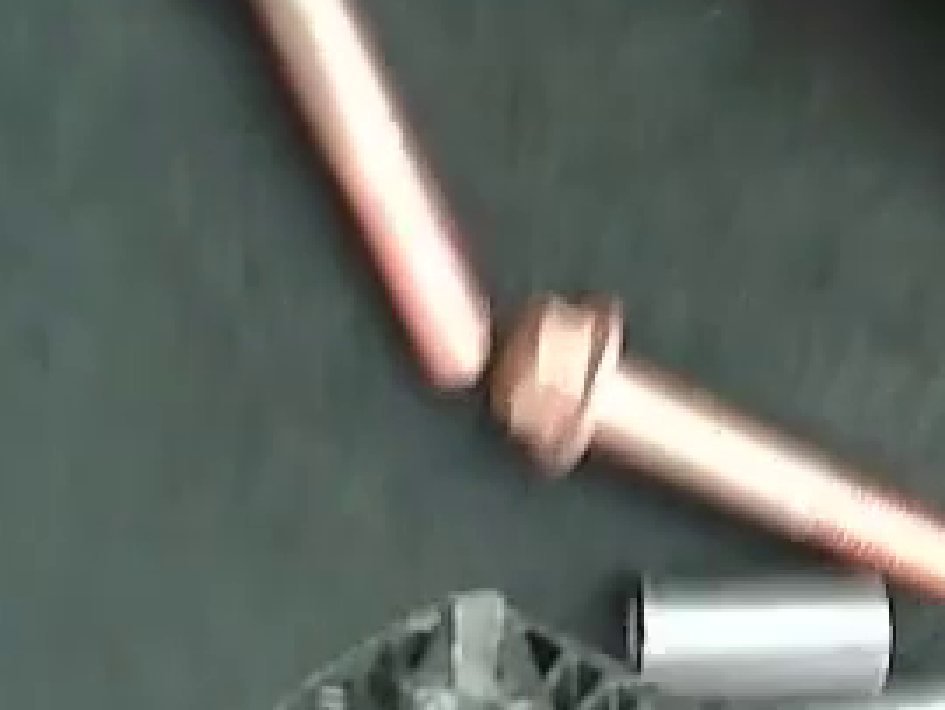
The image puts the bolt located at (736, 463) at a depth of 0.190 m.
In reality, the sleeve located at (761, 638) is 0.016 m wide.
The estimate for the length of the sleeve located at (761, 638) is 0.034 m.
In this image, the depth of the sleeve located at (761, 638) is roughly 0.199 m.
